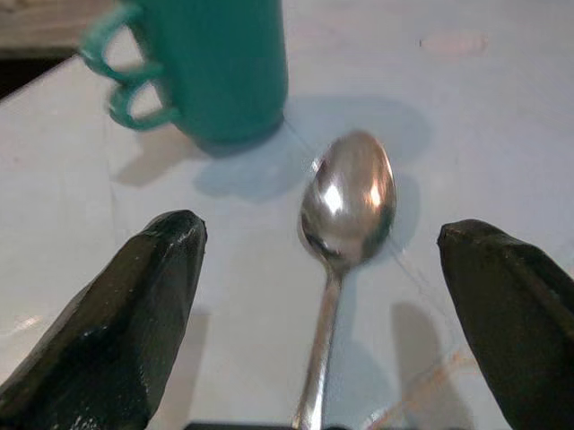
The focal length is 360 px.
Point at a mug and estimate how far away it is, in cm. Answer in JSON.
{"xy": [213, 64], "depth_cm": 17.3}
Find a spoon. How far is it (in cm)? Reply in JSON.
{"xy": [350, 201], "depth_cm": 15.1}
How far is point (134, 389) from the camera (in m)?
0.06
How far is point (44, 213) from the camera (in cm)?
19.1
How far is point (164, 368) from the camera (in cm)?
7.6
